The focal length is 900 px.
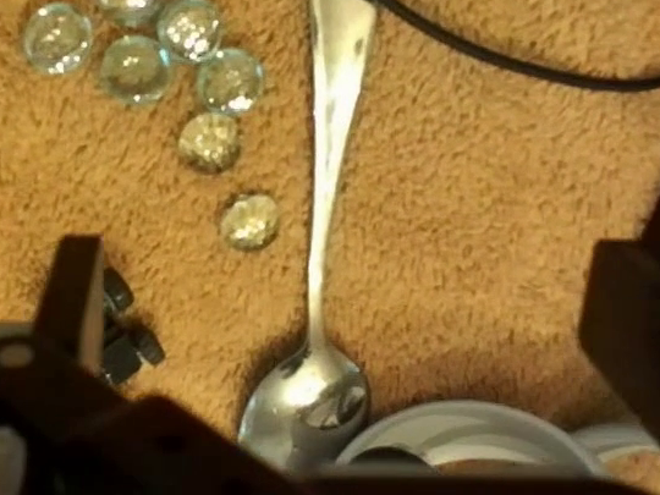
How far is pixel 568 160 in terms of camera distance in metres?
0.289

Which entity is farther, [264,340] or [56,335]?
[264,340]

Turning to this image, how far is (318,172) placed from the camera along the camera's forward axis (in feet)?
0.867

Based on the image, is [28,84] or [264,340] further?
[264,340]

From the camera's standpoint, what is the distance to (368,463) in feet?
0.995

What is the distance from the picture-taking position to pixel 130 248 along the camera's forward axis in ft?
0.854

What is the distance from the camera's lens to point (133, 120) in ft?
0.801

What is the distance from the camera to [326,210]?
0.894ft

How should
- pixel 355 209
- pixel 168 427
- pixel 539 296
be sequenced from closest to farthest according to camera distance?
pixel 168 427, pixel 355 209, pixel 539 296

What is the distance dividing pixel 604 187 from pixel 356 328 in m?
0.087

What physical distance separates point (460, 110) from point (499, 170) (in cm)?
2.4

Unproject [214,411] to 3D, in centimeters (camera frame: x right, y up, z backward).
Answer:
(-3.8, -5.3, -29.3)

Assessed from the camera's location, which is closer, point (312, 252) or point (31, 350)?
point (31, 350)

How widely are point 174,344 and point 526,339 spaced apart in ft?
0.380

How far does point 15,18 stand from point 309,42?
0.264ft

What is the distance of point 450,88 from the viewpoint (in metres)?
0.266

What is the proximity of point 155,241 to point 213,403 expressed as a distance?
61 millimetres

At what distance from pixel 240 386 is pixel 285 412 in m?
0.017

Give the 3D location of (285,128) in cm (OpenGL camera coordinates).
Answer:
(-1.3, 3.4, -25.8)

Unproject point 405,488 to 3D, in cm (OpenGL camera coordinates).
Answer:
(0.7, -2.5, -9.9)

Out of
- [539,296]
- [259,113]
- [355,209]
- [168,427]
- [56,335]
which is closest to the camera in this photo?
[168,427]

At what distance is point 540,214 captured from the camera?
295 millimetres

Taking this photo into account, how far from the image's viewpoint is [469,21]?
0.258 meters
